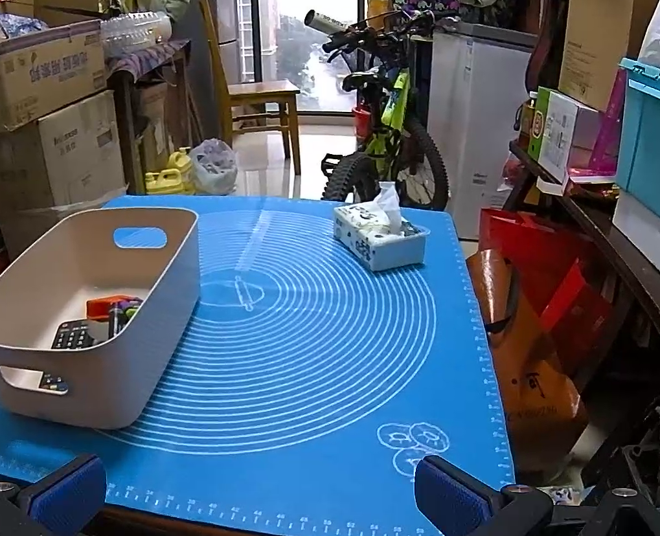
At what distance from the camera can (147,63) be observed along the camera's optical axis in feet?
4.962

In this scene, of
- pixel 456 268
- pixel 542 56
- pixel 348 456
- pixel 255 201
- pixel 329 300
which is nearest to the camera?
pixel 348 456

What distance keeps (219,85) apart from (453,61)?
1.104 meters

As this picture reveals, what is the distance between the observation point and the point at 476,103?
1.589 m

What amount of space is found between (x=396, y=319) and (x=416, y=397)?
138 millimetres

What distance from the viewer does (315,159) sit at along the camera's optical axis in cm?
273.2

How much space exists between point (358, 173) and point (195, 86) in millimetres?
1484

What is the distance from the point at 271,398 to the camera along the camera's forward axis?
48.7 centimetres

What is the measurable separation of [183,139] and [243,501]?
6.834 feet

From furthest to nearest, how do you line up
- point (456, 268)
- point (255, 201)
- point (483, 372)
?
point (255, 201) > point (456, 268) > point (483, 372)

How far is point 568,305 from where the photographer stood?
3.271 ft

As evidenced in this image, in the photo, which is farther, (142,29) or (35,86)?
(142,29)

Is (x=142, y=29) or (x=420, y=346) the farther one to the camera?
(x=142, y=29)

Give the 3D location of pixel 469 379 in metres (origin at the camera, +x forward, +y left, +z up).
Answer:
(0.526, -0.161, -0.121)

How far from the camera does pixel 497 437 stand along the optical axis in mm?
453

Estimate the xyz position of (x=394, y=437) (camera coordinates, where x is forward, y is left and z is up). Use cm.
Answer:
(44.8, -6.5, -16.1)

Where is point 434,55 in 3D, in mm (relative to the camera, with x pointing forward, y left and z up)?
(1996, -482, 961)

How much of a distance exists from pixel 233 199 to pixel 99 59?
79.3 centimetres

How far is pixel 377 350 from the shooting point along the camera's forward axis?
56.3cm

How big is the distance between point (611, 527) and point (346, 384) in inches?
17.63

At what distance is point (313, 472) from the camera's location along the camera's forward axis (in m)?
0.406

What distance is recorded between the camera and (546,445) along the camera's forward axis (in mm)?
875

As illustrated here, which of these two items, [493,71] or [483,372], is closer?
[483,372]
